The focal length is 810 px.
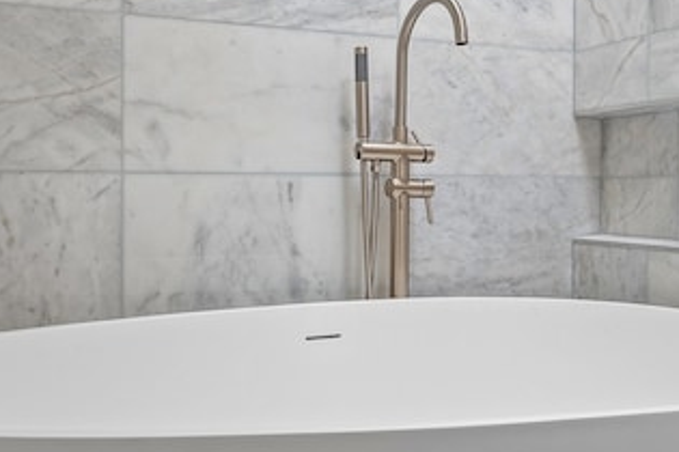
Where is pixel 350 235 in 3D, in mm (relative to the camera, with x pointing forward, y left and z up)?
(1792, -21, -20)

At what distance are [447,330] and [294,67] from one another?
0.64 m

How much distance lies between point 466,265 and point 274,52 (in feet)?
2.23

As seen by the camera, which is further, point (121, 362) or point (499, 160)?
point (499, 160)

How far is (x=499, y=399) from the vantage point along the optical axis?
1.59 meters

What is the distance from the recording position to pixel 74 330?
51.5 inches

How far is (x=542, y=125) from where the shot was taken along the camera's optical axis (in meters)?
2.04

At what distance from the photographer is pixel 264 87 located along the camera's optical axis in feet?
5.57

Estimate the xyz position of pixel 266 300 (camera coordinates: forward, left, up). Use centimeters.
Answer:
(171, 16, -16)

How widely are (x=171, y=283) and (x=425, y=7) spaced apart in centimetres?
78

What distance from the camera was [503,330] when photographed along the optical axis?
165 cm

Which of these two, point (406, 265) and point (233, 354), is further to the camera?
point (406, 265)

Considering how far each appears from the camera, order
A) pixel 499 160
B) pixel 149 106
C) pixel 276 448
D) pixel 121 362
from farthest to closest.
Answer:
pixel 499 160 > pixel 149 106 > pixel 121 362 > pixel 276 448

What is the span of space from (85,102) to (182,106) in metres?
0.20

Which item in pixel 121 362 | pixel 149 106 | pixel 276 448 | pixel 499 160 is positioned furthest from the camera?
pixel 499 160

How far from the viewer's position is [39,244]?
1497mm

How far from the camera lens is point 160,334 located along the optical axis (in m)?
1.39

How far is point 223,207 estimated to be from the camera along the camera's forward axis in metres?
1.66

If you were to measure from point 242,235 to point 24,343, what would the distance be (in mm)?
550

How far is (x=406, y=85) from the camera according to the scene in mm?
1750

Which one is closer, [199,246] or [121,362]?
[121,362]

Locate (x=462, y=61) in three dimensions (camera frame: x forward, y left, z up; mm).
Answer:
(1921, -287, 391)

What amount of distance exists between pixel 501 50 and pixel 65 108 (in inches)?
41.2
